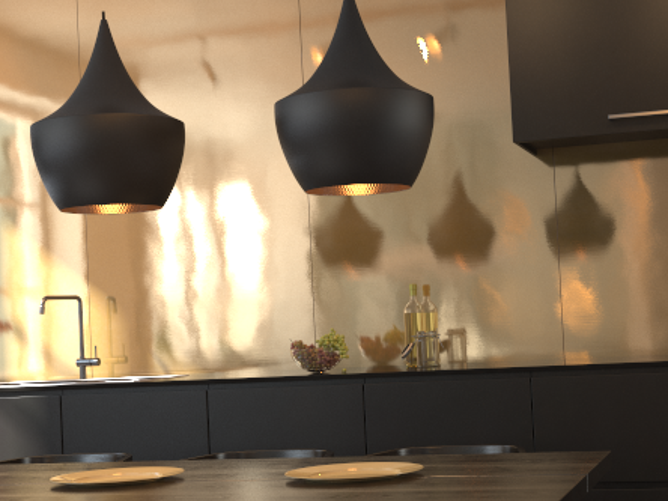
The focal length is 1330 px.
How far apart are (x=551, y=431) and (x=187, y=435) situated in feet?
4.63

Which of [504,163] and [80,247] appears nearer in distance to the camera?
[504,163]

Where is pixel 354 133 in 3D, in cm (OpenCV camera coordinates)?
(5, -28, 323)

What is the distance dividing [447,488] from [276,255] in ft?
9.38

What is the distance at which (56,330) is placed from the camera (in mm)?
6133

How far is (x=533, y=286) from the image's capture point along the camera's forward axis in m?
5.46

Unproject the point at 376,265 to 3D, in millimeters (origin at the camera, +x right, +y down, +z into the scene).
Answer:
(185, 65, 5677)

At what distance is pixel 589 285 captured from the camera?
212 inches

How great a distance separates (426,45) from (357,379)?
5.06 feet

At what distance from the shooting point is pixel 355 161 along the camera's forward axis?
3.25 m

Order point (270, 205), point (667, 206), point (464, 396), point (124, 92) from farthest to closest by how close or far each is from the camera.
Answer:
point (270, 205) → point (667, 206) → point (464, 396) → point (124, 92)

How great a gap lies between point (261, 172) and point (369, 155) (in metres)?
2.64

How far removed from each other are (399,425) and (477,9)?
1829mm

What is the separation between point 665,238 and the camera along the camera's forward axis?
17.4 ft

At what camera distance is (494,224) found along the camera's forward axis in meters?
5.52

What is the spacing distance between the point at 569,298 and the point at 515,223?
38 cm

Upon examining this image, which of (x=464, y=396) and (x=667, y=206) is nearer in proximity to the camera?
(x=464, y=396)

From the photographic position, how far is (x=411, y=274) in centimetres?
563

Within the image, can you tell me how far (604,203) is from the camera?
5389mm

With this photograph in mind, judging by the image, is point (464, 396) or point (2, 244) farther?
point (2, 244)

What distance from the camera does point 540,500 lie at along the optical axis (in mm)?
2767

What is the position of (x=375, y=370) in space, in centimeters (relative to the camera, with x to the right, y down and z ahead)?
(16, 46, 511)

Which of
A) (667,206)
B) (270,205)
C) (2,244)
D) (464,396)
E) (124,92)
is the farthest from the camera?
(2,244)
